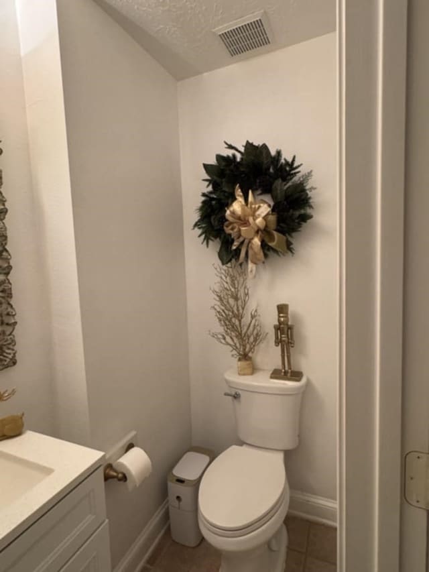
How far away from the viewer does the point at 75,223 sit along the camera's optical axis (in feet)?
3.80

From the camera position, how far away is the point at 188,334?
1.93m

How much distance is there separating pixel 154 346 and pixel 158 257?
0.47m

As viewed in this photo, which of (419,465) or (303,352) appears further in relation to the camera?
(303,352)

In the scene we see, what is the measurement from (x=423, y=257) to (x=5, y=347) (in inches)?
49.2

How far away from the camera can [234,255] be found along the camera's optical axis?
1.67 meters

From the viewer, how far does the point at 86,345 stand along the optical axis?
1.20 m

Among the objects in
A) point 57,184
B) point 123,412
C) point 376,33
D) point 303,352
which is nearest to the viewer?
point 376,33

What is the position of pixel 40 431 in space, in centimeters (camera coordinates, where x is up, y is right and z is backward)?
(-58, -69, -122)

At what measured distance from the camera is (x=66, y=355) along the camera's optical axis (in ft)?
4.01

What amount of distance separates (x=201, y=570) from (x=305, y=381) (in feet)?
3.30

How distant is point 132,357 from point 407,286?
122 centimetres

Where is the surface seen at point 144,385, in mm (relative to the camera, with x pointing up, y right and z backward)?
(-489, -345, -1520)

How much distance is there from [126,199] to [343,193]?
1.13m

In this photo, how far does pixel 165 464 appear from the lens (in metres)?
1.69

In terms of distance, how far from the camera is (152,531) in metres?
1.56

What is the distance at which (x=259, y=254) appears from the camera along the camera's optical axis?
1.57 m

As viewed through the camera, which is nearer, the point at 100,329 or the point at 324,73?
the point at 100,329

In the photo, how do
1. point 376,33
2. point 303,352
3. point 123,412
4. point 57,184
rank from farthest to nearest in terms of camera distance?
point 303,352
point 123,412
point 57,184
point 376,33

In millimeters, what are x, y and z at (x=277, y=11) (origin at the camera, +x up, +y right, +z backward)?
(1176, 272, -1323)

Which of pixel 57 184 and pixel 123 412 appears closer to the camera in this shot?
pixel 57 184

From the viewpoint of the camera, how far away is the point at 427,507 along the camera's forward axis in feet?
1.70

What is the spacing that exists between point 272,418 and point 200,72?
1907 millimetres
